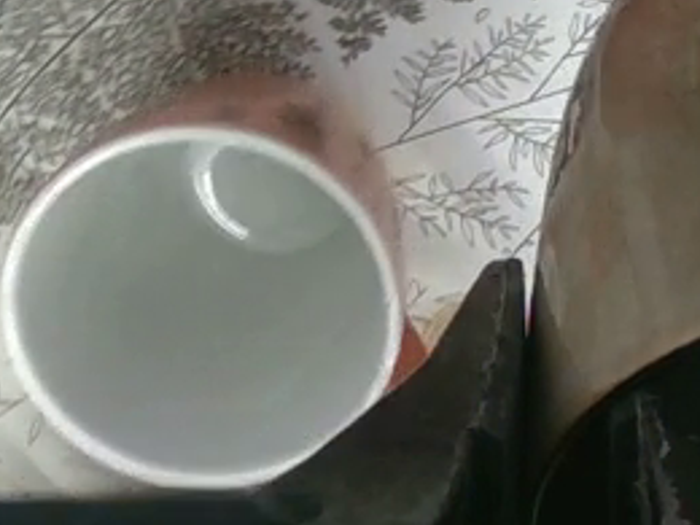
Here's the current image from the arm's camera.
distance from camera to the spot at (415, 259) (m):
0.356
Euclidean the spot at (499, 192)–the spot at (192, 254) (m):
0.089
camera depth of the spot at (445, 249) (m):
0.353
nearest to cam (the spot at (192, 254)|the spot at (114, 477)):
spot at (192, 254)
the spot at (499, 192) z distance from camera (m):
0.345
